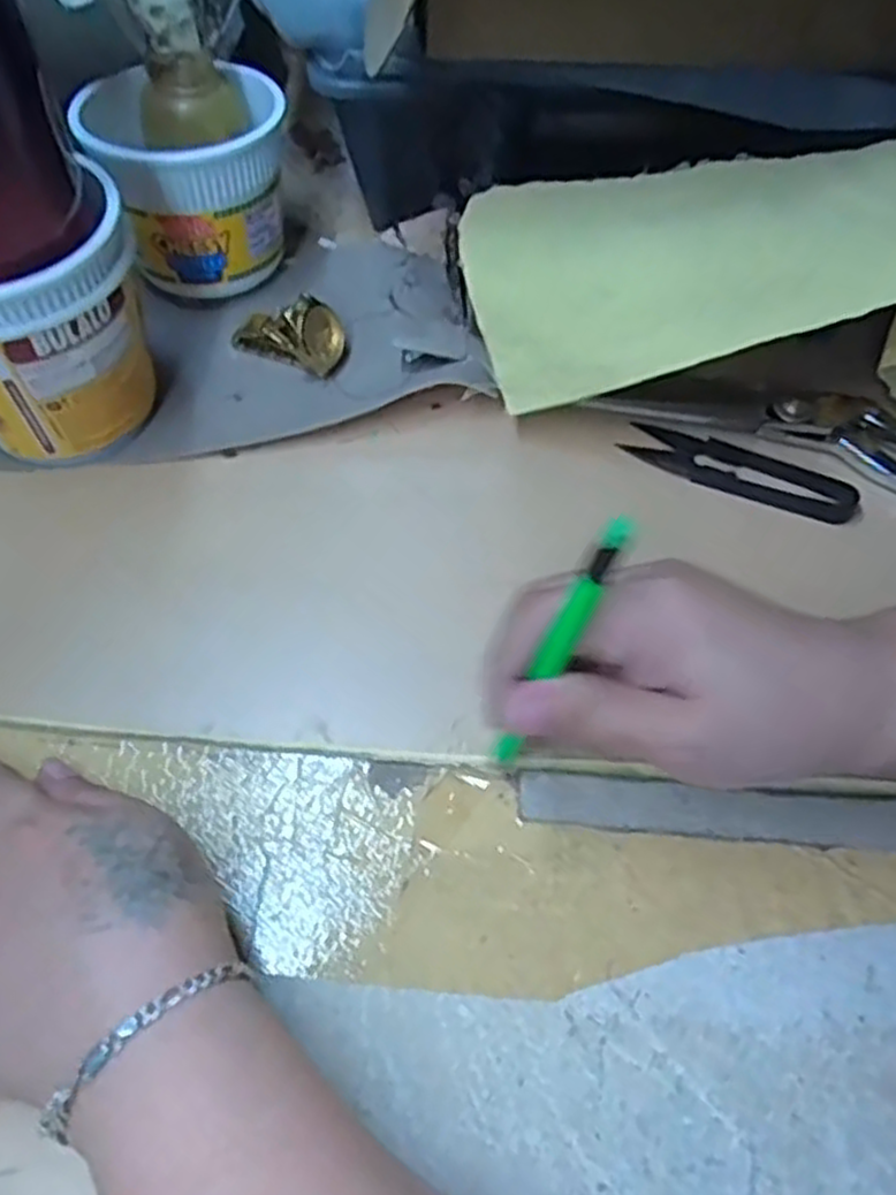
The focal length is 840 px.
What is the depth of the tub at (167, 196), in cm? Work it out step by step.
Edges: (218, 62), (218, 299)
Actual size ≈ 11.4 cm
Apparent size = 299 - 62 = 237 px
Depth = focal length × actual size / apparent size = 840 × 11.4 / 237 = 40.4 cm
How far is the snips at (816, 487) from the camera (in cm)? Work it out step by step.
Edges: (619, 445), (851, 521)
Actual size ≈ 10.4 cm
Apparent size = √((851 - 619)² + (521 - 445)²) = 244 px
Depth = focal length × actual size / apparent size = 840 × 10.4 / 244 = 35.8 cm
